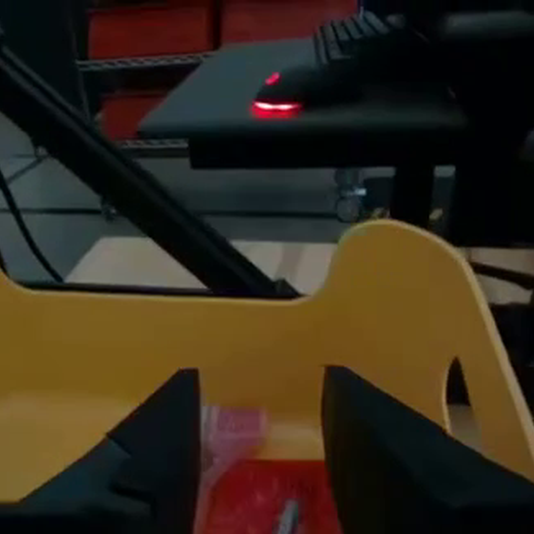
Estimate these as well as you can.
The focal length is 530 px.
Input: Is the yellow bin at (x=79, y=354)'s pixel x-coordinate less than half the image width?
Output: Yes
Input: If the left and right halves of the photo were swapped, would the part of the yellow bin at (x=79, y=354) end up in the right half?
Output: Yes
